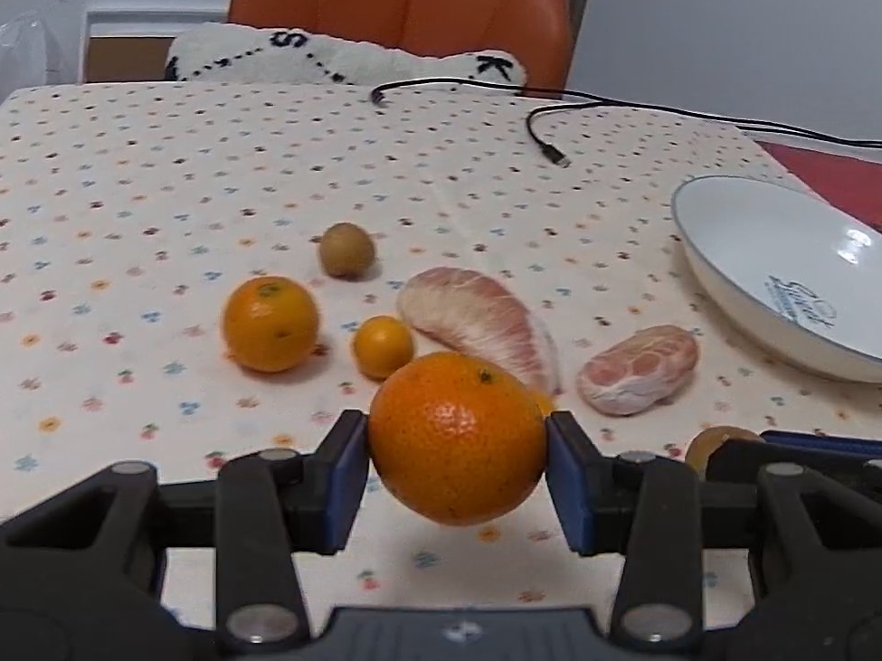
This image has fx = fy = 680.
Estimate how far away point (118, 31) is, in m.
1.461
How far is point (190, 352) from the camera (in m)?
0.261
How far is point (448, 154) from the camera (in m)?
0.479
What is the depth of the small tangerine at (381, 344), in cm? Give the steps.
Real size ≈ 2.6 cm
Endpoints: (355, 365), (406, 326)
Apparent size = √((406 - 355)² + (365 - 326)²) = 64 px
Distance = focal length × real size / apparent size = 680 × 2.6 / 64 = 27.6 cm
